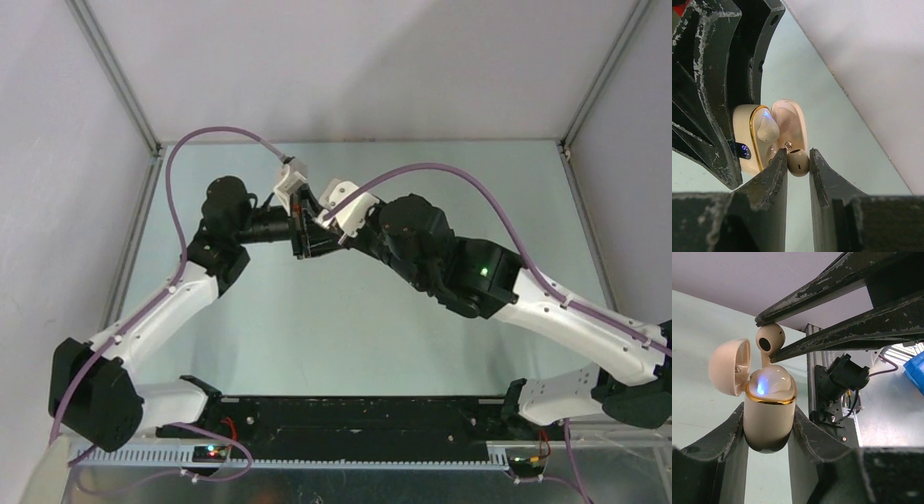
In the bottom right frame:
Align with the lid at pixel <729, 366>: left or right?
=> left
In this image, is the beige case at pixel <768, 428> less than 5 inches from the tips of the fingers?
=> yes
